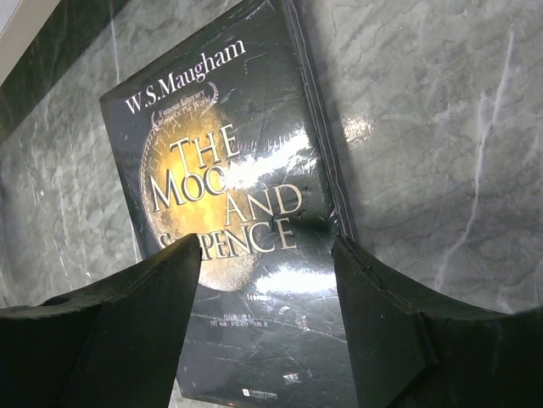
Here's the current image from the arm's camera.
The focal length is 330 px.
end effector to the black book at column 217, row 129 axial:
5.9 cm
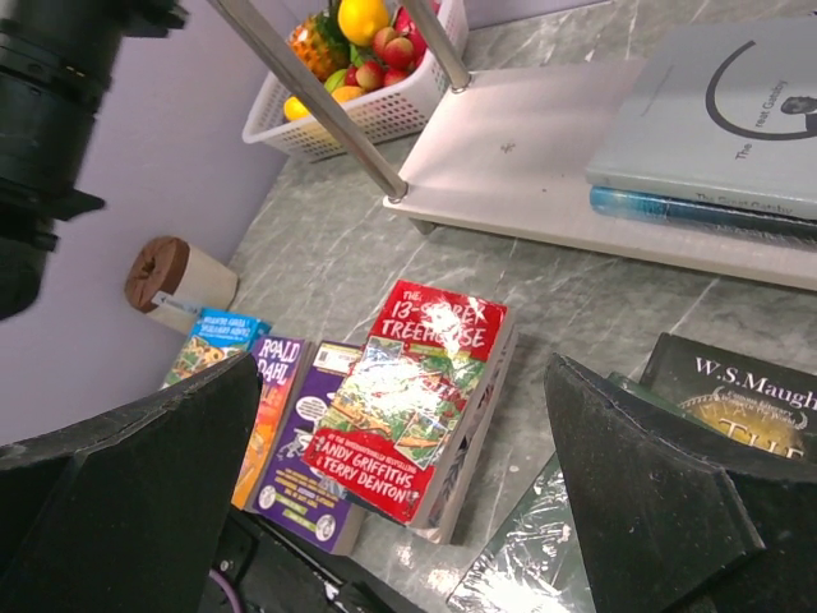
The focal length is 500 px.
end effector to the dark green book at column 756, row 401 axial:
8.5 cm
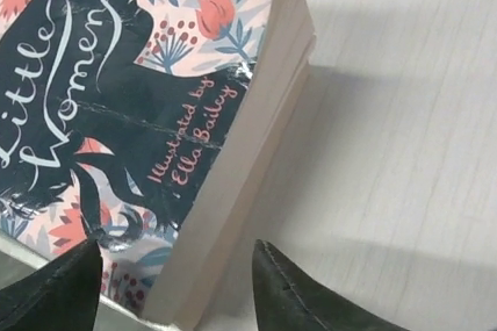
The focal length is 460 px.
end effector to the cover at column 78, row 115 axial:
6.7 cm
